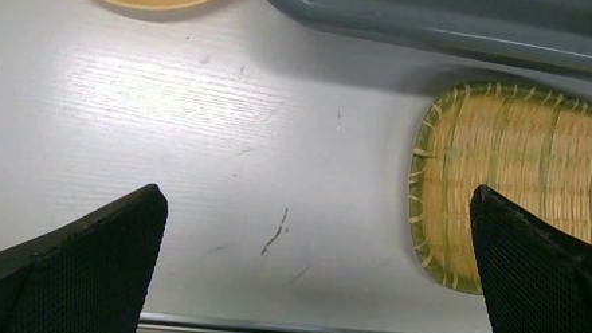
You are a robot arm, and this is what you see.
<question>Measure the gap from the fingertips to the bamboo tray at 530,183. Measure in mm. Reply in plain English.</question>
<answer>The distance from the fingertips to the bamboo tray at 530,183 is 337 millimeters.</answer>
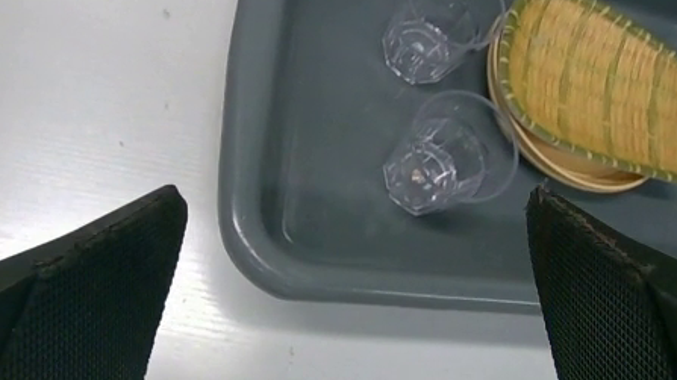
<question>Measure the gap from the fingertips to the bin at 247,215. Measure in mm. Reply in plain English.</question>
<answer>The distance from the fingertips to the bin at 247,215 is 168 millimeters.</answer>
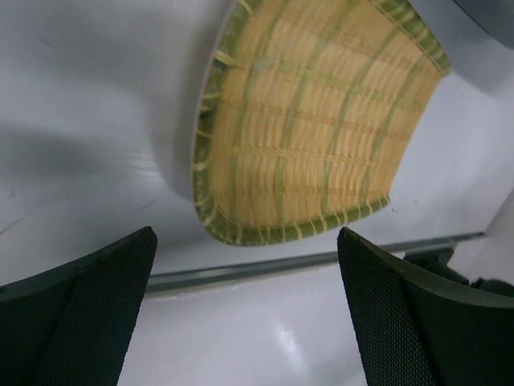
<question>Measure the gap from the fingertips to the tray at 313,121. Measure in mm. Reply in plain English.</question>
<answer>The distance from the fingertips to the tray at 313,121 is 107 millimeters.</answer>
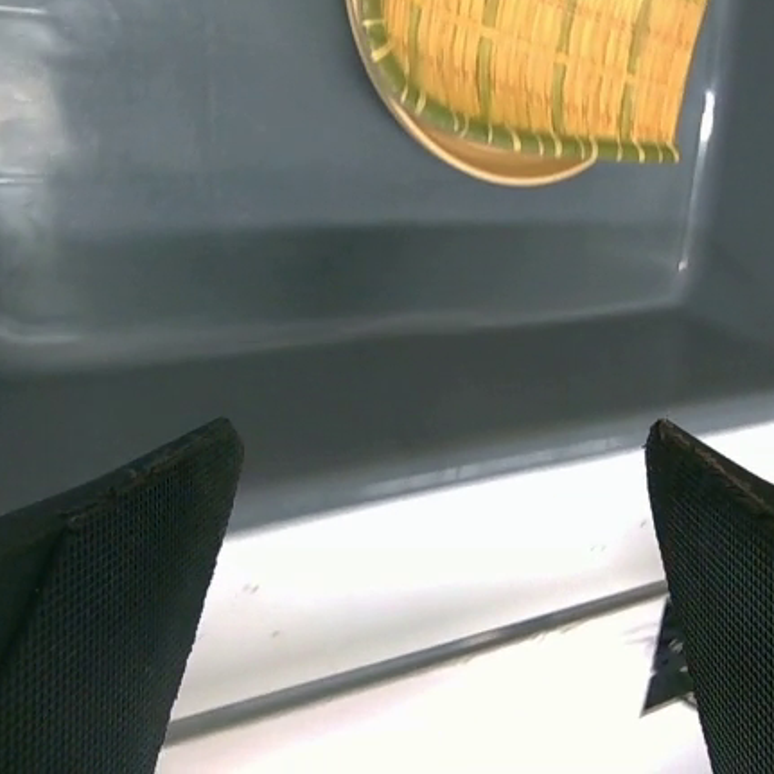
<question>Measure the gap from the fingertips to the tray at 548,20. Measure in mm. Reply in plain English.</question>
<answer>The distance from the fingertips to the tray at 548,20 is 299 millimeters.</answer>
